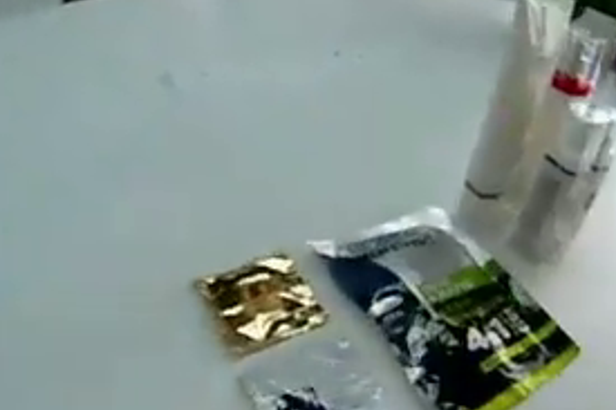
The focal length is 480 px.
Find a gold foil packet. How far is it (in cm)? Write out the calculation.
Position in the image: (265, 305)
Edges: (217, 319), (307, 284)
Span in the image = sqrt((307 - 217)**2 + (319 - 284)**2) = 97 px
True span ~ 6.1 cm
Distance from the camera = focal length * true span / span in the image = 480 * 6.1 / 97 = 30.2 cm
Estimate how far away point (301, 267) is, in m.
0.311
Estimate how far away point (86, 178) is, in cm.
35.8
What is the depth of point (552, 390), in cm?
25.9
